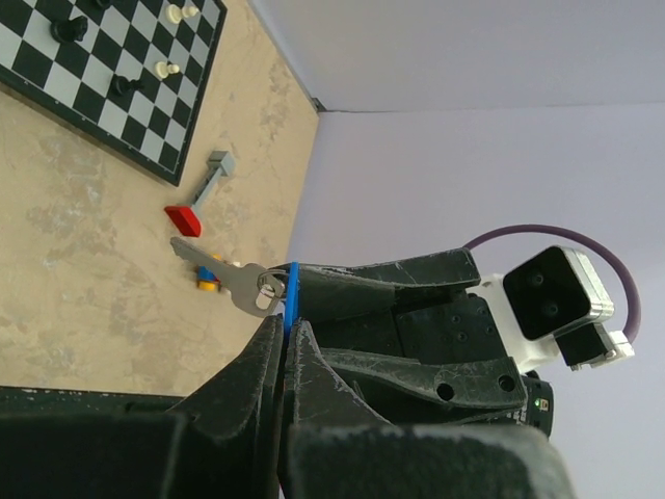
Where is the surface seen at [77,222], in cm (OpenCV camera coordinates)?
(-31.5, -3.3, 53.4)

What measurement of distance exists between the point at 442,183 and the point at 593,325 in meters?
0.818

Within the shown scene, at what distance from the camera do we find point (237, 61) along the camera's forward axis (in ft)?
2.631

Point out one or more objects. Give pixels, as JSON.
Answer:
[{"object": "keys", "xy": [228, 277]}]

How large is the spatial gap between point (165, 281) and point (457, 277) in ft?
1.822

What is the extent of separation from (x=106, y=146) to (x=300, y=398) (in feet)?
1.907

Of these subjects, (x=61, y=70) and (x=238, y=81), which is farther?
(x=238, y=81)

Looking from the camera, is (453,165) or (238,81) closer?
(238,81)

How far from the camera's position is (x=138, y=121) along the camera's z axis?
582mm

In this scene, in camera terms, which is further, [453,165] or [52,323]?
[453,165]

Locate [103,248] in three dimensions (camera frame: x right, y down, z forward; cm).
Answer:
(-30.3, -0.1, 57.3)

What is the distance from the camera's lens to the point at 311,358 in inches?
4.17

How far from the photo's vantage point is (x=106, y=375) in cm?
59.7

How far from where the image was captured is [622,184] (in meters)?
0.899

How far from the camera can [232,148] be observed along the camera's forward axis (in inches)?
31.98

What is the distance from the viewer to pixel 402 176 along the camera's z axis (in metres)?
1.047

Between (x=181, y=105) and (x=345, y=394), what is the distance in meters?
0.659

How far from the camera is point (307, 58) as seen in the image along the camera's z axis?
990 millimetres
